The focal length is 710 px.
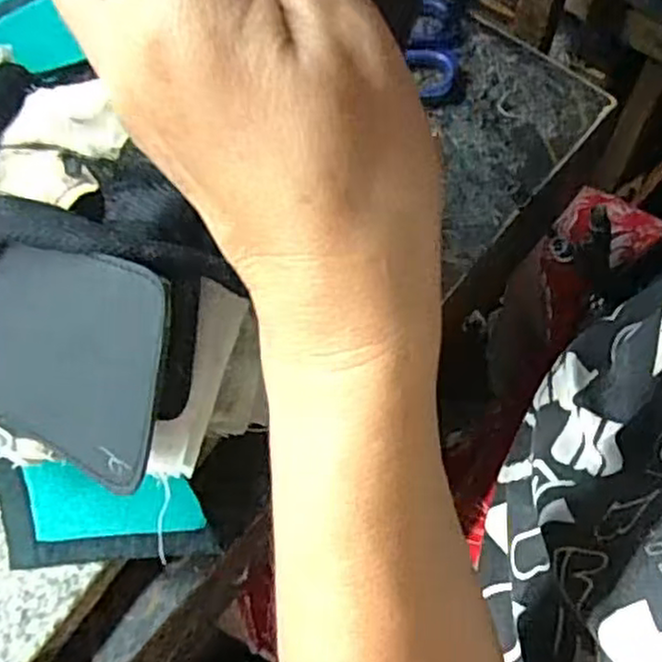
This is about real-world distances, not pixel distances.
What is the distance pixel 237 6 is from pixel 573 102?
0.321 m

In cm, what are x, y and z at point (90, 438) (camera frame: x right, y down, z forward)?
(-8.4, 3.8, 26.1)

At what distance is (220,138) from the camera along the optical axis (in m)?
0.149

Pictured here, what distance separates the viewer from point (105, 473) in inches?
10.27

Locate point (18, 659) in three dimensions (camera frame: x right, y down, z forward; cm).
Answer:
(-12.0, 12.7, 29.0)

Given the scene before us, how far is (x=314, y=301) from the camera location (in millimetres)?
164

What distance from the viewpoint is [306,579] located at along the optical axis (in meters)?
0.191

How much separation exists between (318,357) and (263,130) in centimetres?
5.4

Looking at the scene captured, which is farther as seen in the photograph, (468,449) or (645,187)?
(645,187)

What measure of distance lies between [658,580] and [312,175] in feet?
0.534

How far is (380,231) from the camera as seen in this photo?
15.6 cm

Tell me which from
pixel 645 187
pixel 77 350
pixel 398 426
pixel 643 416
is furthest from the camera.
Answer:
pixel 645 187

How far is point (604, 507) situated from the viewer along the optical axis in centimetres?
28.6

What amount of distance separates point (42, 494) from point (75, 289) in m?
0.108

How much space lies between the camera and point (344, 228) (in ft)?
0.504

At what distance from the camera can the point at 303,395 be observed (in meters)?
0.178

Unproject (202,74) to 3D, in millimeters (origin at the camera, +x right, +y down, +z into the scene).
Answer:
(-25, -50, 143)

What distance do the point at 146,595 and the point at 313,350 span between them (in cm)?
19.5

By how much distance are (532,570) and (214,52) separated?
268 mm

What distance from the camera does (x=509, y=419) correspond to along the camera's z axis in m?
0.529

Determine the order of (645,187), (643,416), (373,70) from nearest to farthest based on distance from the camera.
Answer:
1. (373,70)
2. (643,416)
3. (645,187)

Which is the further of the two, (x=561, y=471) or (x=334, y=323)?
(x=561, y=471)

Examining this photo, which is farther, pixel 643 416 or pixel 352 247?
pixel 643 416
